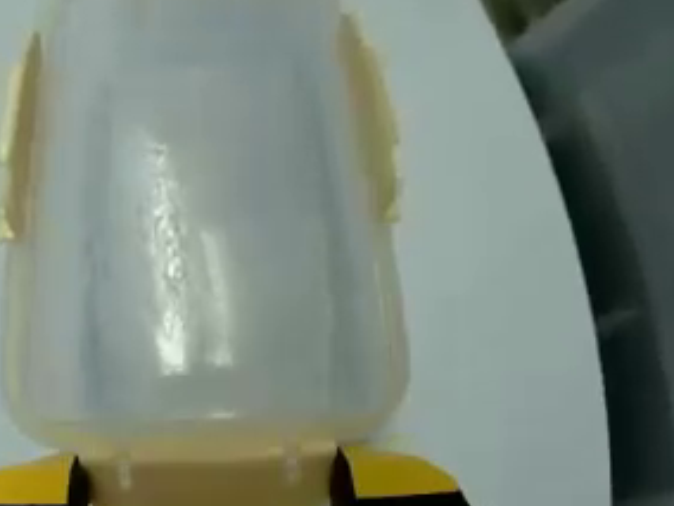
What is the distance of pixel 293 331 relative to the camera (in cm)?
17.4

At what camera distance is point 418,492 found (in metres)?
0.09

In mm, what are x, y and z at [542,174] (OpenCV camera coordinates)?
(110, -38, 248)

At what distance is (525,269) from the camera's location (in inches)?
9.07

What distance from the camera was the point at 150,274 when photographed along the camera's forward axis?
0.555ft

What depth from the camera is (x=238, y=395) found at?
0.16m

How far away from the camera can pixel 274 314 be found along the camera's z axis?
0.574 ft

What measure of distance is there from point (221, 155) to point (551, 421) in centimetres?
18.9

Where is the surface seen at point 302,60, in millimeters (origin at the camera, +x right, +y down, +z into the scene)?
(-13, -84, 210)

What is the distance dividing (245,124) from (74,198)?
74 millimetres

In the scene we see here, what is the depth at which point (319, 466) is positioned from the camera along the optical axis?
0.11 m

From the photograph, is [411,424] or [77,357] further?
[411,424]

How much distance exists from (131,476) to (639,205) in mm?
262

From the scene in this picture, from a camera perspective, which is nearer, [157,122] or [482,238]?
[157,122]

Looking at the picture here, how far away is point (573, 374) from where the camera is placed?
0.22 meters

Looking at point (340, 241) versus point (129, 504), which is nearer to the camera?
point (129, 504)

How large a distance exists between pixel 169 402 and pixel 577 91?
256 millimetres

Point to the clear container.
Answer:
[195, 219]
